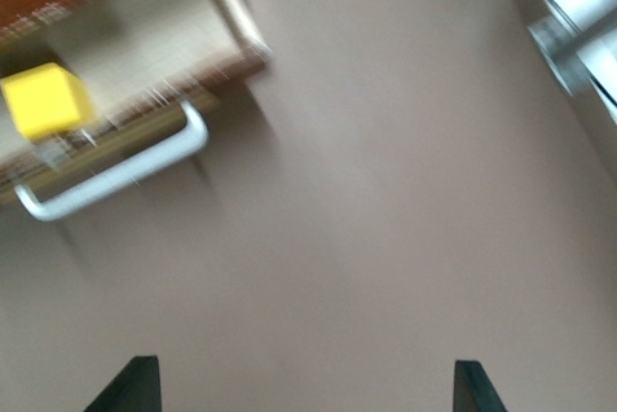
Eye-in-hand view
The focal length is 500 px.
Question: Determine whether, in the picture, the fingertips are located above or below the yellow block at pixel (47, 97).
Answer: below

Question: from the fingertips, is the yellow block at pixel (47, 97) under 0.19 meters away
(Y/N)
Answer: N

